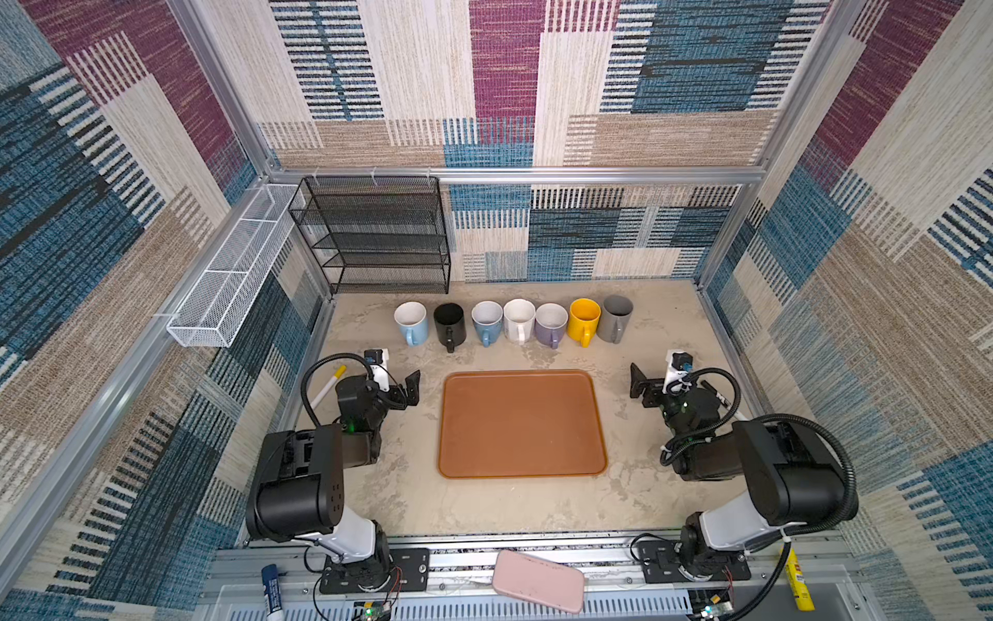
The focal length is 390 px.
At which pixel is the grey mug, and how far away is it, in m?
(617, 310), 1.016 m
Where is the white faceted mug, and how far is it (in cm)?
(520, 314), 105.9 cm
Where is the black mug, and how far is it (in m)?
(449, 320), 1.026 m
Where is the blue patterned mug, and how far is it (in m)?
(487, 316), 1.063 m
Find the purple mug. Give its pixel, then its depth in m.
(551, 321), 1.102 m
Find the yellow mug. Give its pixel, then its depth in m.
(584, 313), 1.077 m
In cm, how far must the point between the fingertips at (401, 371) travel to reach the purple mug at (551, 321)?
42.8
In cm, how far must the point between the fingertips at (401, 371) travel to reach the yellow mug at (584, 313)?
50.7
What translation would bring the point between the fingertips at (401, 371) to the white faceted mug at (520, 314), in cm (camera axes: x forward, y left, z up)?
11.1, -29.1, 13.8
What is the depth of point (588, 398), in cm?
97.6
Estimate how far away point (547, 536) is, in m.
0.806
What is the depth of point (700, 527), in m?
0.660
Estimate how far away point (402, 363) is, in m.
1.057
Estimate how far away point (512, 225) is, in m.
1.119
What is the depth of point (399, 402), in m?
0.859
